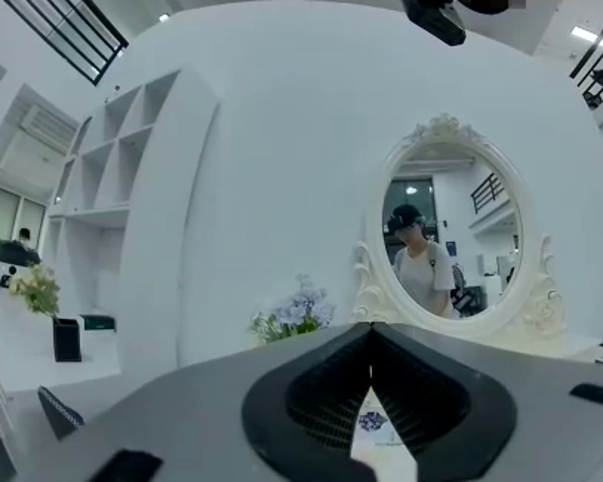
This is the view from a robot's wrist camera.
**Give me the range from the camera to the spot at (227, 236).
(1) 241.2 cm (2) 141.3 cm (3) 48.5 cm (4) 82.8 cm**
(4)

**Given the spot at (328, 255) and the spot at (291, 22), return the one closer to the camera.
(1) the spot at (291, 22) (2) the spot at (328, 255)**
(2)

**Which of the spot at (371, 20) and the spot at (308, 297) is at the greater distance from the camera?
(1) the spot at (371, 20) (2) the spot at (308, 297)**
(1)

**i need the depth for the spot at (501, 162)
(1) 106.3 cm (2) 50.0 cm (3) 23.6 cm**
(2)

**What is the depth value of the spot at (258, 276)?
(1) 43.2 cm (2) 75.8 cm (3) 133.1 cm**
(2)

